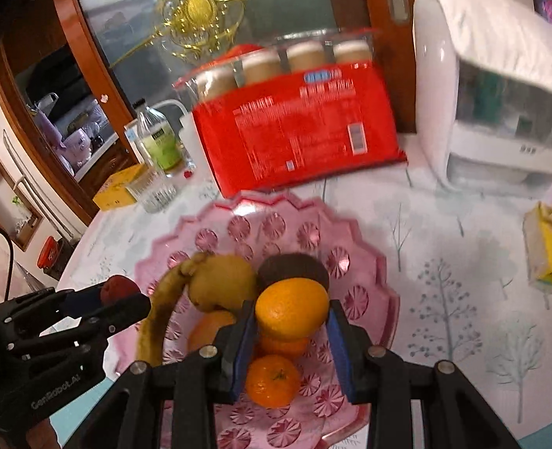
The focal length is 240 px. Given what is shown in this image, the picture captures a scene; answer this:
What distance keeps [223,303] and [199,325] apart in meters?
0.032

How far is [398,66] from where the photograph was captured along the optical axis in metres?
0.307

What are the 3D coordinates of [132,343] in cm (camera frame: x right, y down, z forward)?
(-15.4, 12.0, 19.5)

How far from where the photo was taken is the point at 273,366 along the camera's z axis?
15.4 centimetres

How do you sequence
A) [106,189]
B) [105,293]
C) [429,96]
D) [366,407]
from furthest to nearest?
[106,189] > [429,96] > [105,293] > [366,407]

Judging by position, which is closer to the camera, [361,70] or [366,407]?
[366,407]

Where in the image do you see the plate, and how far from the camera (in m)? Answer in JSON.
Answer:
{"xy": [368, 288], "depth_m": 0.174}

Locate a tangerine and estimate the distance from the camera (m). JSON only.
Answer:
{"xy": [271, 379], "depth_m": 0.147}

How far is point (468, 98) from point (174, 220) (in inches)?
18.32

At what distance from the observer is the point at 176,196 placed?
0.448 metres

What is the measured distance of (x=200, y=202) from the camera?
16.06 inches

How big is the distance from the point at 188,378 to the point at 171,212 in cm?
40.1

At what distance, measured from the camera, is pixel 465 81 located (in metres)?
0.153

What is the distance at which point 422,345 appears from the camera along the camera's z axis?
0.171 meters

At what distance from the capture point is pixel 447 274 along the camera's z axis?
20.6 cm

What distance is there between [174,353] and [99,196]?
523mm

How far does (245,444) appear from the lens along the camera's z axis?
4.75 inches

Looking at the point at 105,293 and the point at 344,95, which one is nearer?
the point at 105,293

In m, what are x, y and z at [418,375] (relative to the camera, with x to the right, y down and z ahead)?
(0.047, 0.049, 0.056)
